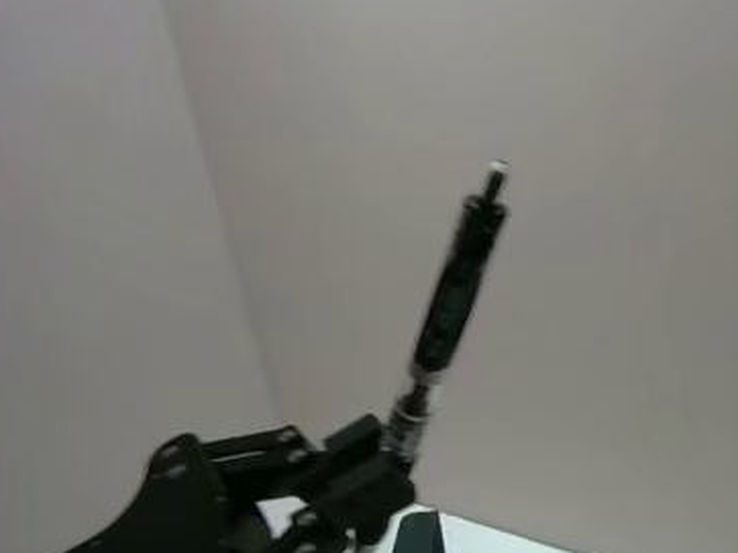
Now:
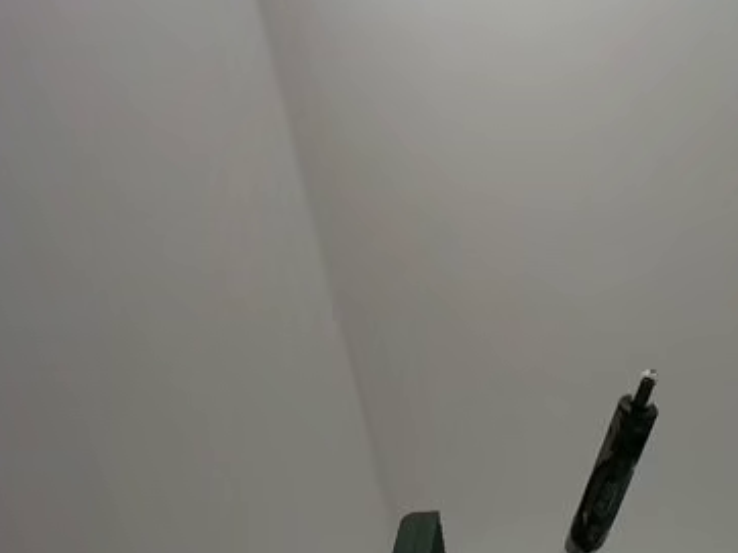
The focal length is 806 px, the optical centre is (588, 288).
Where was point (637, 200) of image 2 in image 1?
[528, 65]
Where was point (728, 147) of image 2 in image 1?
[624, 7]
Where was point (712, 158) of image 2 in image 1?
[607, 18]
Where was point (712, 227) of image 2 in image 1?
[605, 94]
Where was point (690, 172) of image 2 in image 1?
[583, 34]
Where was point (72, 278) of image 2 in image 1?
out of view
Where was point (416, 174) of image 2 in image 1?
[295, 35]
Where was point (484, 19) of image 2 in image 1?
out of view
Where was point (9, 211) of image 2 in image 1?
out of view
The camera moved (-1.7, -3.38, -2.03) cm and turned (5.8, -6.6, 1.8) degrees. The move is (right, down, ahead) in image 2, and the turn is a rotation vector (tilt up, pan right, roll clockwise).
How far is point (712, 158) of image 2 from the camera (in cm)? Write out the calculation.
In image 1: (607, 18)
Lens distortion: small
Corrected for the turn = (607, 18) rotated by (-5.8, 6.6, -1.8) degrees = (692, 102)
Shift in y = 102 − 158 = -56 px
Pixels from centre = 102 − 288 = -186 px
Depth = (focal length × move down − pixels from centre × move ahead) / shift = (806 × (-3.38) − (-186) × (-2.03)) / (-56) = (-2724.28 − 377.58) / (-56) = -3101.86 / (-56) = 55.4 cm
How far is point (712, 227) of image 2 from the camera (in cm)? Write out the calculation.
In image 1: (605, 94)
Lens distortion: small
Corrected for the turn = (605, 94) rotated by (-5.8, 6.6, -1.8) degrees = (693, 175)
Shift in y = 175 − 227 = -52 px
Pixels from centre = 175 − 288 = -113 px
Depth = (focal length × move down − pixels from centre × move ahead) / shift = (806 × (-3.38) − (-113) × (-2.03)) / (-52) = (-2724.28 − 229.39) / (-52) = -2953.67 / (-52) = 56.8 cm
